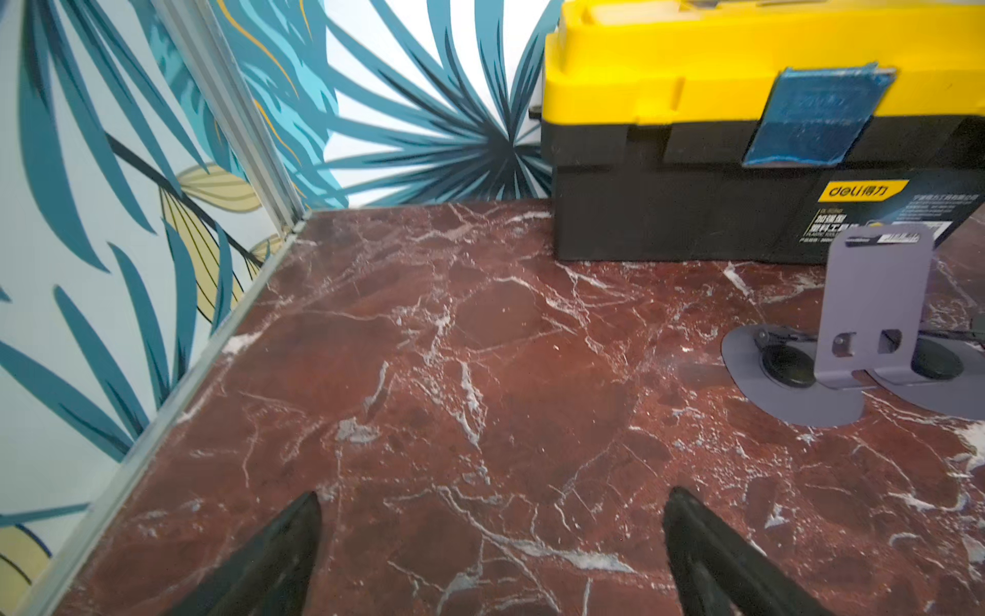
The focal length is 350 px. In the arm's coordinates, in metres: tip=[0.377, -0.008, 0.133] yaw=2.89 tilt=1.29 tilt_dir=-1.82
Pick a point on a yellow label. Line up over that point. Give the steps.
Yellow label: pixel (862, 191)
Spot straight below the gripper: (498, 597)
Offset right in the picture ≈ 0.290 m
Offset up in the picture ≈ 0.218 m
Picture right, in the arm's axes = (cos(yaw), sin(yaw)) = (cos(2.89), sin(2.89)) = (-0.969, 0.249)
Picture up, in the arm's axes = (-sin(yaw), cos(yaw)) = (-0.249, -0.969)
Move = offset right × picture right + offset up × picture up = 0.290 × (-0.969, 0.249) + 0.218 × (-0.249, -0.969) = (-0.335, -0.139) m
Target = tip + move = (0.377, -0.008) + (-0.335, -0.139) = (0.042, -0.147) m
Distance to move = √((-0.335)² + (-0.139)²) = 0.363 m
Already lined up (within 0.02 m)? 0.363 ≥ 0.02, so no
